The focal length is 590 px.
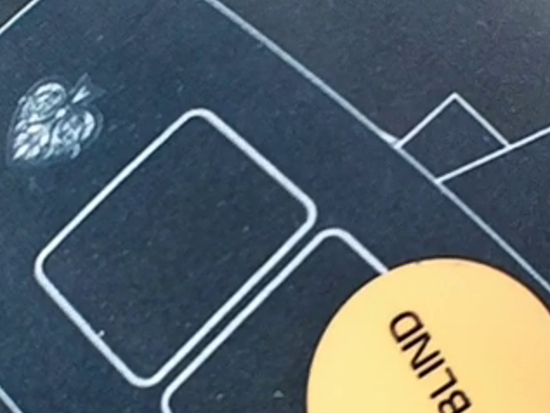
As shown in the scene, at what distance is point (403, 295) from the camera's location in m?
0.100

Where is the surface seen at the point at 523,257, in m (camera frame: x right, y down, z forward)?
(0.047, 0.009, 0.105)

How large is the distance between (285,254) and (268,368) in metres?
0.021

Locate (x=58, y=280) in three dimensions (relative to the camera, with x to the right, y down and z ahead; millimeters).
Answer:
(-41, 13, 104)

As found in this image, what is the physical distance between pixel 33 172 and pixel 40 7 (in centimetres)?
4.2

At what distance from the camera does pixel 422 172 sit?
0.362 ft

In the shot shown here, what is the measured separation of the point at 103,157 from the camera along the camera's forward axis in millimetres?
112

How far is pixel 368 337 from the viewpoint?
9.8cm

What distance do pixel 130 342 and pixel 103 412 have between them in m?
0.014

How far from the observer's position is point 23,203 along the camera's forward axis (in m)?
0.109

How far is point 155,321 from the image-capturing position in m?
0.102

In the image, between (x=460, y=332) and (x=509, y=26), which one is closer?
(x=460, y=332)

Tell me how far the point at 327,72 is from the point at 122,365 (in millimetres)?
69

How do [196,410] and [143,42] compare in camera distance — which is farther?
[143,42]

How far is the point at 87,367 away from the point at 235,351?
0.027 m

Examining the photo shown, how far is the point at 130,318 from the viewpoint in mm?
102

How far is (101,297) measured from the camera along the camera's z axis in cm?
10.3

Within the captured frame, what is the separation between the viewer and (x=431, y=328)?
98mm

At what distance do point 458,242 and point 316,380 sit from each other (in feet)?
0.121

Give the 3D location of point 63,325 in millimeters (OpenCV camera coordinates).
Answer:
(-39, 21, 102)

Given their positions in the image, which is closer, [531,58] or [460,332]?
[460,332]
